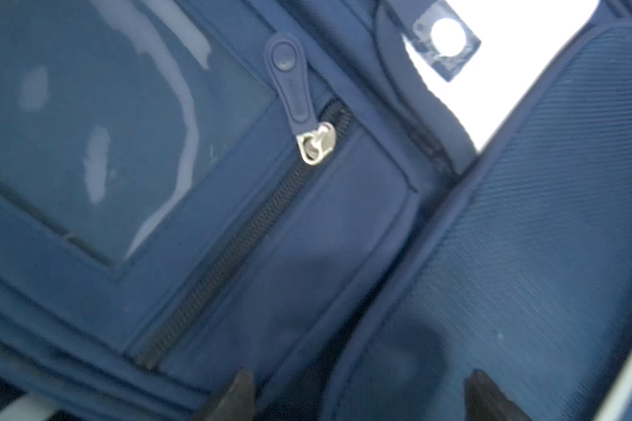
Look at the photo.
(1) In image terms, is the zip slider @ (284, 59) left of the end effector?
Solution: Yes
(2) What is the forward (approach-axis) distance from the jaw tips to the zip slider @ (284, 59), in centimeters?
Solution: 5.3 centimeters
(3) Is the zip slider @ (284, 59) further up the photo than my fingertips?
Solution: Yes
